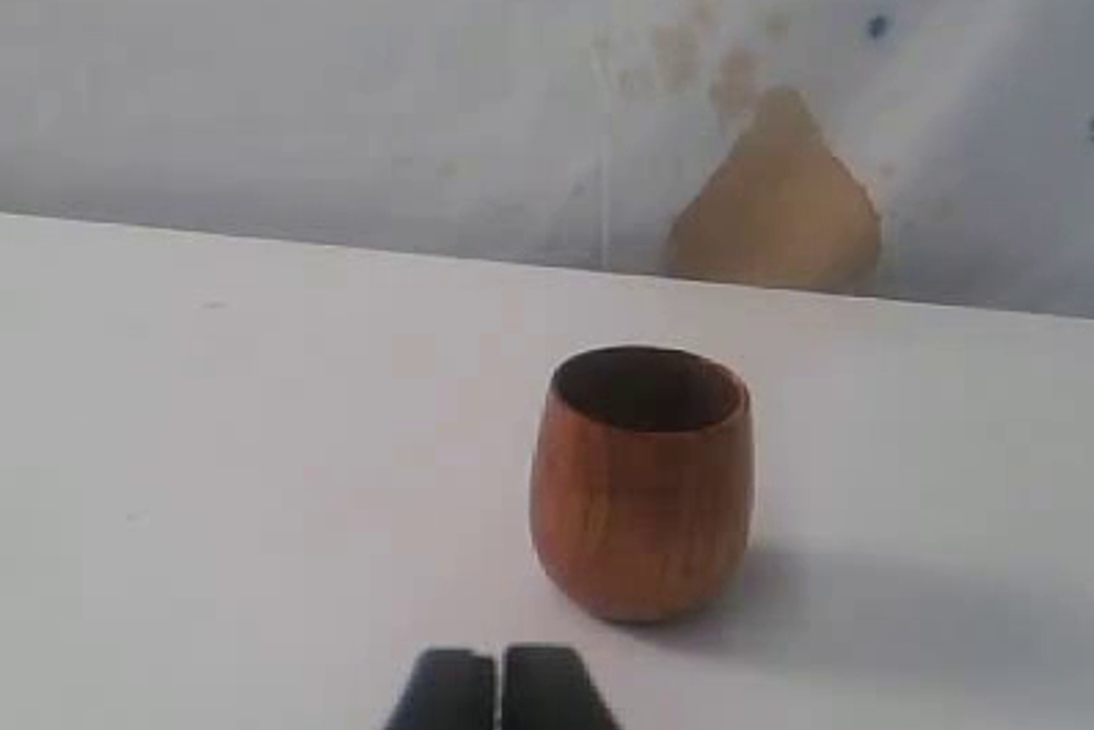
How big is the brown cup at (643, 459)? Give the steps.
Real span ≈ 9.7 cm
Endpoints: (643, 348), (643, 621)
Span in pixels = 621 - 348 = 273 px
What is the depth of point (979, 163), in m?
0.720
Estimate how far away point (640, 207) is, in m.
0.761
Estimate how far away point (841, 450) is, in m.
0.581
